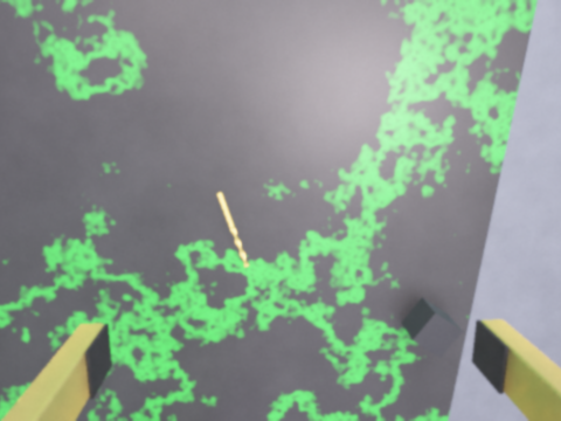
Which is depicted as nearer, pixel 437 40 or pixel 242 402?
pixel 437 40

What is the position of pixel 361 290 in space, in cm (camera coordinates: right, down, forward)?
(8.0, 7.9, 43.9)

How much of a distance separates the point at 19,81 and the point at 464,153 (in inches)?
15.74

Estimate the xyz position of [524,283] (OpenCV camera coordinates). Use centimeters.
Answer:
(69.5, 20.9, 129.6)

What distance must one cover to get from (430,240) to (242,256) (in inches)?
7.12

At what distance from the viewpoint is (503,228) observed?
4.103 ft

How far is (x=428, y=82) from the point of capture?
0.394 m

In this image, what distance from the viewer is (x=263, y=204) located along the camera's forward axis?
1.351ft

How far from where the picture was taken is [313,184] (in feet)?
1.345

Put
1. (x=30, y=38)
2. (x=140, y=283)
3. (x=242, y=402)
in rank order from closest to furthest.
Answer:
(x=30, y=38) → (x=140, y=283) → (x=242, y=402)

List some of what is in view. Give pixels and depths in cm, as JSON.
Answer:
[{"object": "cube", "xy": [431, 328], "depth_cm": 41.6}]

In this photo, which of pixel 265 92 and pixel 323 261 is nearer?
pixel 265 92

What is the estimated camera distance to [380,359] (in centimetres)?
46.0

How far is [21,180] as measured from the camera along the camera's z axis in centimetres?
39.3

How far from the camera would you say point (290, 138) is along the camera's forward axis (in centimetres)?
39.8

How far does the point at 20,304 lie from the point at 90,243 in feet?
0.318

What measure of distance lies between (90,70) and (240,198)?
17.0 centimetres

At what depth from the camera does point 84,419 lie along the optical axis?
18.03 inches
